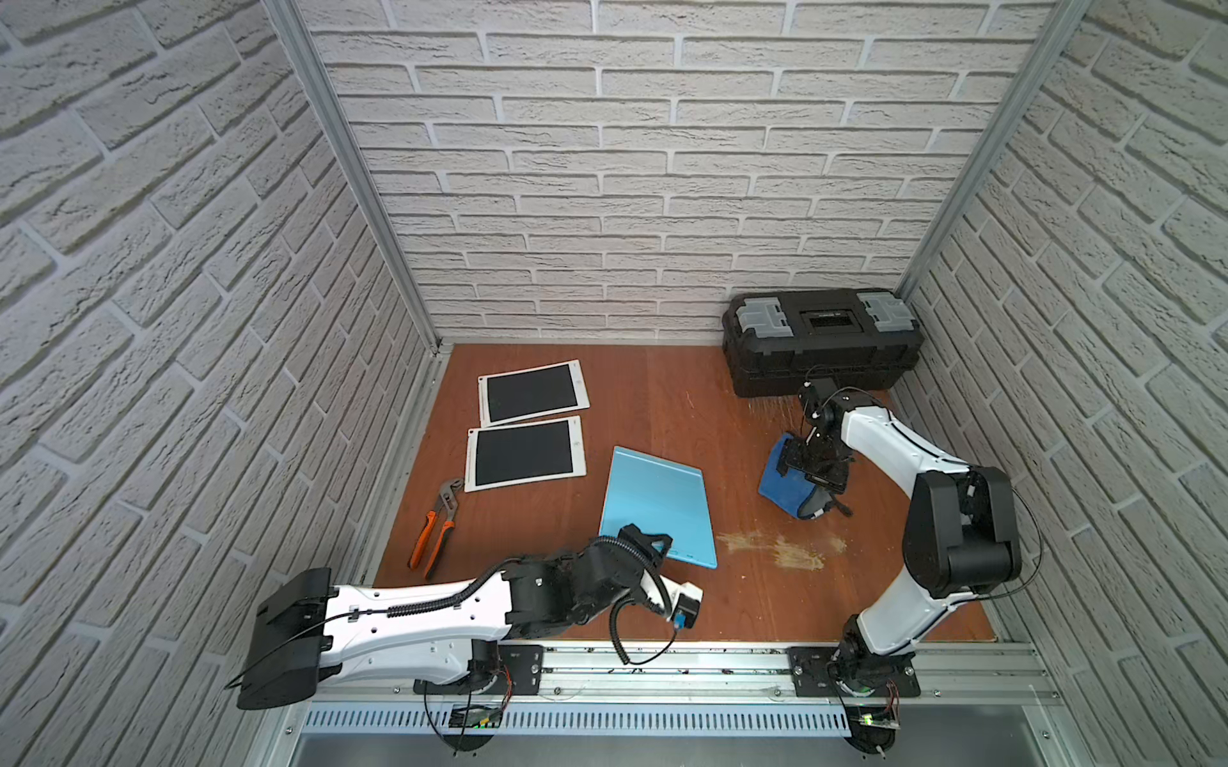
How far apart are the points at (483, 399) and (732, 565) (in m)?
0.667
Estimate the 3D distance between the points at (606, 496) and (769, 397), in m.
0.529
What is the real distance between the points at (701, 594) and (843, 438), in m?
0.301
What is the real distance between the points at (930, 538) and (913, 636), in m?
0.206
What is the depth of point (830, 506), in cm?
93.1
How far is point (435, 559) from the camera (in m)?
0.858
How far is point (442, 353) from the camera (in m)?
1.241
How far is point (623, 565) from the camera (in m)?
0.540
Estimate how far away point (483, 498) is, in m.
0.952
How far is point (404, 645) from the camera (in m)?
0.478
